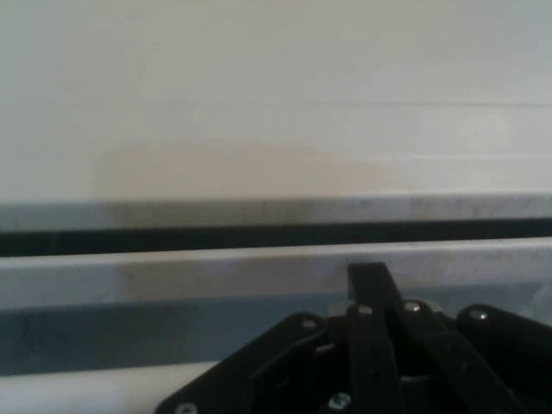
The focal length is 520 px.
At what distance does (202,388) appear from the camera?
4.25 inches

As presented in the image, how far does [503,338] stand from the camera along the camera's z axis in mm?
131

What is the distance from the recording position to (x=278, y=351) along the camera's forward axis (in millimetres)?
121

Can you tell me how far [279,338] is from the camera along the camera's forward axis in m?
0.127
